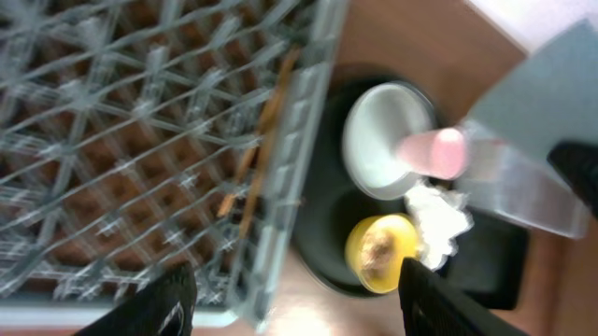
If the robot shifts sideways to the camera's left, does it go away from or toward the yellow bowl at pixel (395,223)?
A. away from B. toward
A.
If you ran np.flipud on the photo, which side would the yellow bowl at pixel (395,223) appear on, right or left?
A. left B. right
B.
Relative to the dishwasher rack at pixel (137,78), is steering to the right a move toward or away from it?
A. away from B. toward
A.
